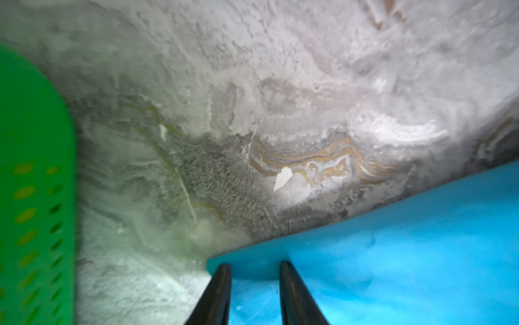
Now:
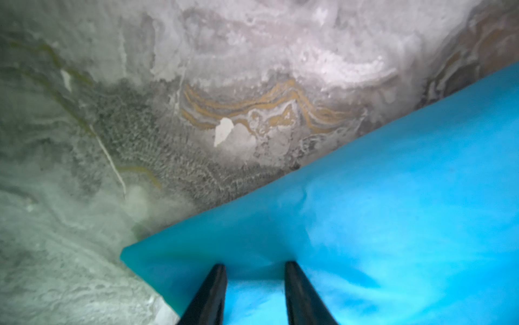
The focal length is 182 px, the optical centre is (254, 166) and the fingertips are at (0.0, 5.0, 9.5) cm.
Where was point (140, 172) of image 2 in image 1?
[210, 208]
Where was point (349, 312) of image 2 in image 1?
out of view
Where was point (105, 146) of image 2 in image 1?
[185, 185]
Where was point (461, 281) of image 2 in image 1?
out of view
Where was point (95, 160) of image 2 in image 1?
[175, 196]
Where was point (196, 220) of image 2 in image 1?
[255, 249]
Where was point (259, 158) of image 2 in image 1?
[312, 202]
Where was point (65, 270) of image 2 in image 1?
[138, 283]
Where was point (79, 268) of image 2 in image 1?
[150, 283]
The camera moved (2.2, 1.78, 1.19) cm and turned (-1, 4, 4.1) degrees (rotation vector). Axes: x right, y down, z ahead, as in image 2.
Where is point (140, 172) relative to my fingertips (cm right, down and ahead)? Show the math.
Match in image 1: (210, 208)
Lens distortion: small
With the camera's turn undone = (210, 208) rotated by (1, -4, -4.1) degrees = (200, 209)
Shift in x = 200 - 140 = 60 px
Pixels from centre = 200 - 254 = -54 px
Depth = (focal length · move right - pixels from centre · move ahead) / shift = (182 · 2.2 - (-54) · 1.19) / 60 = (400.4 - (-64.26)) / 60 = 464.66 / 60 = 7.7 cm
Right of the camera = (x - centre x) · depth / focal length = (140 - 254) · 7.7 / 182 = -4.8 cm
Down from the camera = (y - centre y) · depth / focal length = (172 - 166) · 7.7 / 182 = 0.3 cm
From the fingertips = (right, down, depth) - fingertips = (-4.8, 0.3, 7.7) - (0.0, 5.0, 9.5) = (-4.8, -4.7, -1.8) cm
Between the fingers? no
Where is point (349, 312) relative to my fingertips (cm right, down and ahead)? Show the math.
Match in image 1: out of view, so can't triangulate
Depth ≈ 10.5 cm
Right of the camera ≈ 5.5 cm
Down from the camera ≈ 7.9 cm
From the fingertips = (right, down, depth) - fingertips = (5.5, 7.9, 10.5) - (0.0, 5.0, 9.5) = (5.5, 2.9, 1.0) cm
Between the fingers? no
